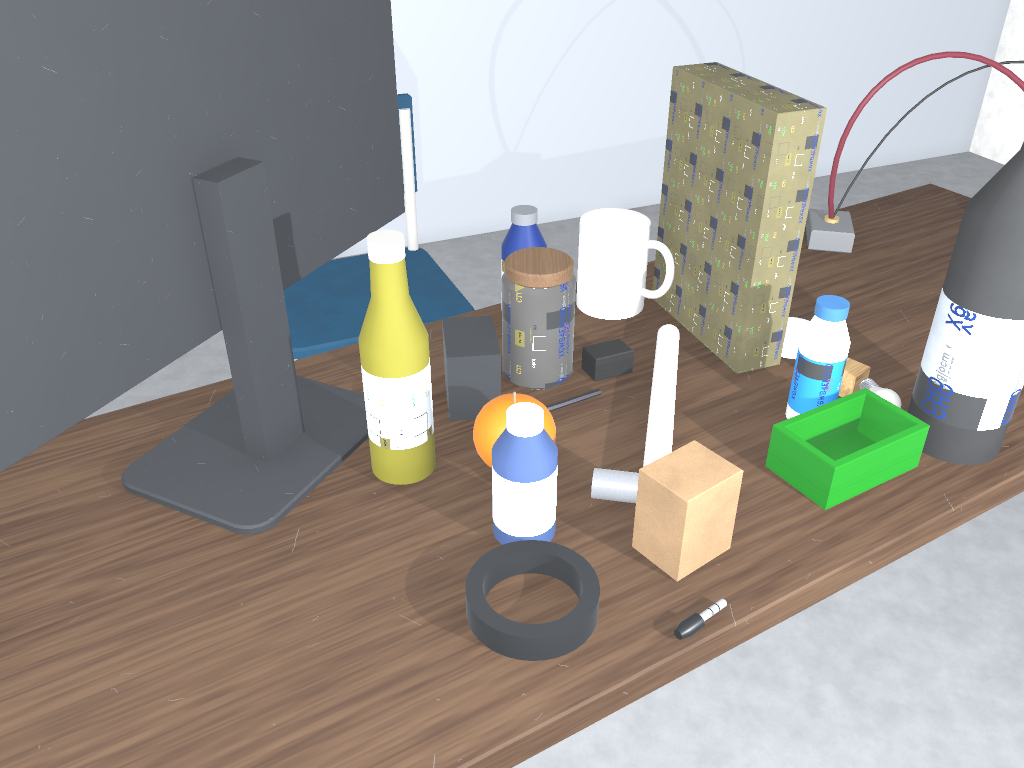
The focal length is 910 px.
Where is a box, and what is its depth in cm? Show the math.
Position in the image: (686, 509)
Edges: (672, 577), (696, 441)
Apparent size = √((696 − 672)² + (577 − 441)²) = 138 px
Physical size ≈ 11.1 cm
Distance = focal length × physical size ÷ apparent size = 910 × 11.1 ÷ 138 = 73.2 cm
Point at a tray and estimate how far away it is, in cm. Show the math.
Position in the image: (842, 438)
Edges: (780, 476), (910, 415)
Apparent size = √((910 − 780)² + (476 − 415)²) = 144 px
Physical size ≈ 13.6 cm
Distance = focal length × physical size ÷ apparent size = 910 × 13.6 ÷ 144 = 85.9 cm
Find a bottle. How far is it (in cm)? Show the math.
Position in the image: (820, 357)
Edges: (797, 354), (845, 363)
Apparent size = √((845 − 797)² + (363 − 354)²) = 49 px
Physical size ≈ 4.5 cm
Distance = focal length × physical size ÷ apparent size = 910 × 4.5 ÷ 49 = 83.6 cm
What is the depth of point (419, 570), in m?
0.737
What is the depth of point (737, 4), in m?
3.520
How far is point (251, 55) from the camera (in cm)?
73.4
